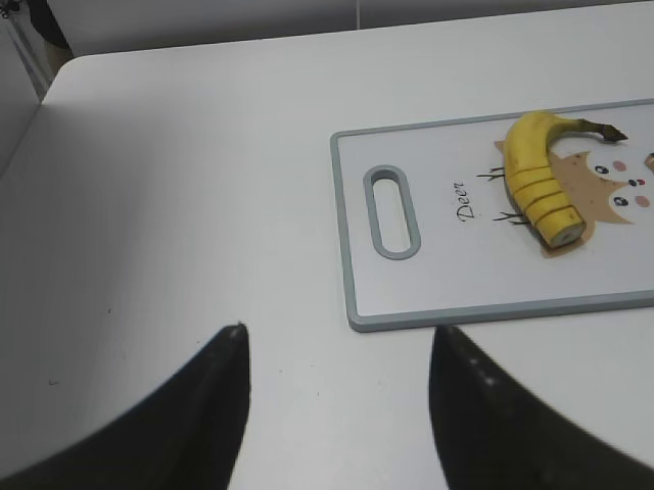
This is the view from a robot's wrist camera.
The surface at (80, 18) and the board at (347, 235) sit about 0.50 meters from each other.
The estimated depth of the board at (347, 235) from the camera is 0.43 meters.
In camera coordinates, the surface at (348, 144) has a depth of 0.51 meters.
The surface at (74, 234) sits 0.46 meters from the camera.
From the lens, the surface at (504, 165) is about 0.45 meters away.
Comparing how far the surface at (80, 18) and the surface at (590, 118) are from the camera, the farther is the surface at (80, 18).
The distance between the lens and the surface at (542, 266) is 0.40 meters.
